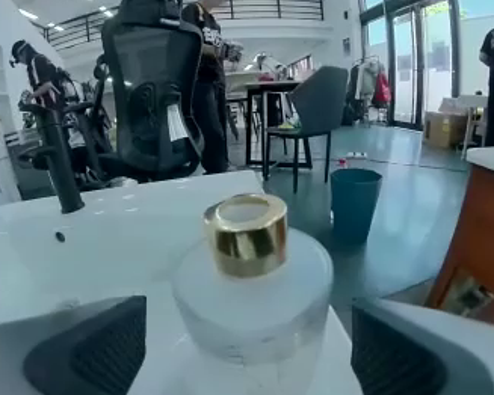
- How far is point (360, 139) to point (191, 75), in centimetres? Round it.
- The distance from point (360, 139) to point (191, 75) is 290 cm.
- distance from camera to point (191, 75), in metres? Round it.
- Point (191, 75) lies at roughly 1.02 m from the camera.
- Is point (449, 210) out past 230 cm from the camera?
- No
